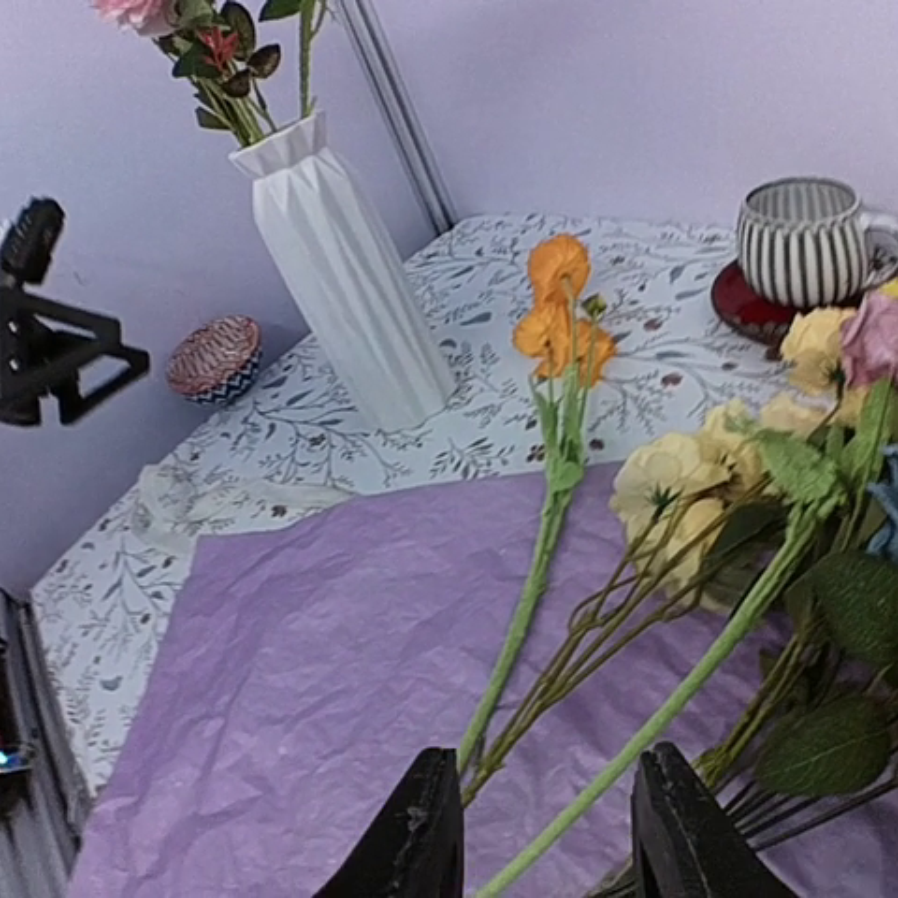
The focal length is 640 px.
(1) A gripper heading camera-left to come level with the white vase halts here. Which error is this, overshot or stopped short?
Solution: stopped short
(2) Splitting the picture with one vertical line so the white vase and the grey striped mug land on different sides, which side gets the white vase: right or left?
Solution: left
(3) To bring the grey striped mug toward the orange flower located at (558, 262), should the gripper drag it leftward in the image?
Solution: yes
